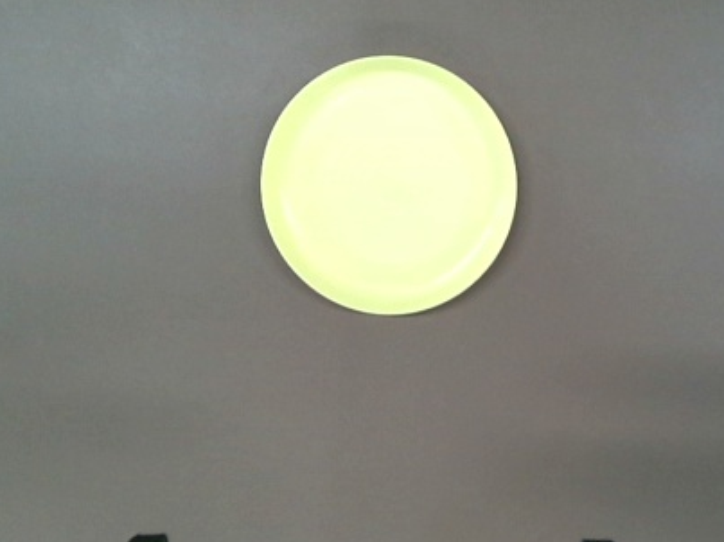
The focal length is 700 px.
the spot at (110, 431) depth estimate = 576 mm.
the spot at (252, 110) depth (from camera) = 532 mm.
the spot at (467, 216) z-depth = 514 mm.
distance between the spot at (467, 216) and the spot at (110, 431) = 335 mm.
measured depth of the spot at (696, 60) = 487 mm.
lens-to-spot at (512, 288) distance = 522 mm.
the spot at (252, 110)–the spot at (512, 288) distance = 236 mm.
